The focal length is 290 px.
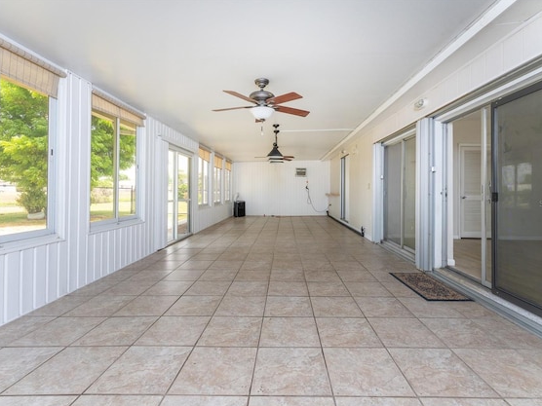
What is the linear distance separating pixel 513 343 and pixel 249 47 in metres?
3.17

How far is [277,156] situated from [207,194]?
9.92ft

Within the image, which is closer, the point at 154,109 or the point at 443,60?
the point at 443,60

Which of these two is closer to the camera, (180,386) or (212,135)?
(180,386)

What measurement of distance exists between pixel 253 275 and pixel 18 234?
2.50 metres

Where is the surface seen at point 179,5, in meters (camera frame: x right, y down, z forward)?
(-0.67, -1.44, 2.09)

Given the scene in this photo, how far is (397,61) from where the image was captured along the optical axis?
3.06 metres

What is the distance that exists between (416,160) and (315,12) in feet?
8.76

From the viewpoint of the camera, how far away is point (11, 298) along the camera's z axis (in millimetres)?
2410

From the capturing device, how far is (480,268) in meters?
3.77

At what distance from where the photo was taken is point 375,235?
600 centimetres

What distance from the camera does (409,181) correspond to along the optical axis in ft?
15.3

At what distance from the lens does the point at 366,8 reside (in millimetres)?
2149

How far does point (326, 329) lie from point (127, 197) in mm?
3600

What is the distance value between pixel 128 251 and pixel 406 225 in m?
4.39

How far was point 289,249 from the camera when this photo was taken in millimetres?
5414

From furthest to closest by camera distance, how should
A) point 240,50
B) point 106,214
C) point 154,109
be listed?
point 154,109
point 106,214
point 240,50

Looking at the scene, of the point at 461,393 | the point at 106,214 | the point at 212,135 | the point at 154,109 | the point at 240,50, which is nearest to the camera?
the point at 461,393

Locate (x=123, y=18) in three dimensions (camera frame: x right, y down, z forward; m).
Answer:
(-1.16, -1.45, 2.24)

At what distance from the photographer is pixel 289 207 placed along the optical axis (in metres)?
12.4

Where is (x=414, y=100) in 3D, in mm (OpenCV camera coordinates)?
(2003, -1429, 4111)

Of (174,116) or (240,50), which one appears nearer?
(240,50)

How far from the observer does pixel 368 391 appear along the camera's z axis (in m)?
1.58
